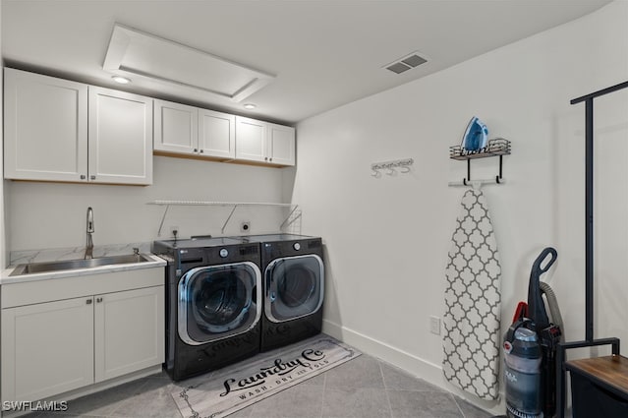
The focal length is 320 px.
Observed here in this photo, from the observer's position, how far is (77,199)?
265 cm

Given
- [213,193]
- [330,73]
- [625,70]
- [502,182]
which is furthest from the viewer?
[213,193]

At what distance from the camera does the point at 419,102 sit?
2.51 meters

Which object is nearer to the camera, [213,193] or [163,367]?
[163,367]

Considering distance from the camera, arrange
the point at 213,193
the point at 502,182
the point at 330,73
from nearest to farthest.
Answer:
the point at 502,182, the point at 330,73, the point at 213,193

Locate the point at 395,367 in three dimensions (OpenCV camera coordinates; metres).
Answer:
(0.69, 1.33, 2.66)

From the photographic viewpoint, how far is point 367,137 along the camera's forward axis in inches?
115

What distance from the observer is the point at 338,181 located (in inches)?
126

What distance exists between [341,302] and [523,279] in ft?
5.53

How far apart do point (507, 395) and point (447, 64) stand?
215cm

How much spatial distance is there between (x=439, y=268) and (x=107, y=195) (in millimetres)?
2858

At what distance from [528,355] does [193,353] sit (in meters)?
2.24

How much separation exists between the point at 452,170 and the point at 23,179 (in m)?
3.06

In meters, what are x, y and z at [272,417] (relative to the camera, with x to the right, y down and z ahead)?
(-0.26, 1.33, 2.02)

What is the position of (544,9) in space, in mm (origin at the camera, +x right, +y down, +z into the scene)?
(1207, -1043, 1646)

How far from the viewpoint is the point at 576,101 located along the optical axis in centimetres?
156

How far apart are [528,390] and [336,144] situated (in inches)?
95.7

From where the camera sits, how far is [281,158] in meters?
3.58

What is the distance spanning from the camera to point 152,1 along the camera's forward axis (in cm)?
157

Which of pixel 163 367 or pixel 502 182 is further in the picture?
pixel 163 367

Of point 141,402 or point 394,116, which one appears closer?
point 141,402

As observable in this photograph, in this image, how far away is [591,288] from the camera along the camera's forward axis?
5.06 ft

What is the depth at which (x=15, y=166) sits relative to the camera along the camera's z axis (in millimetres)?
2167
